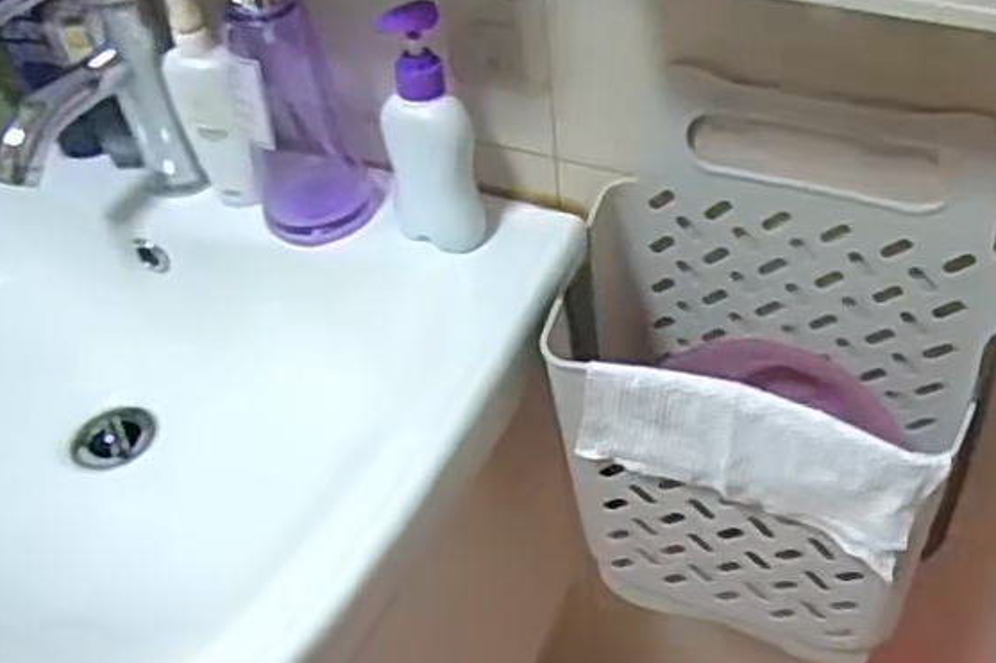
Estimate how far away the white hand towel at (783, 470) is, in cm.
59.0
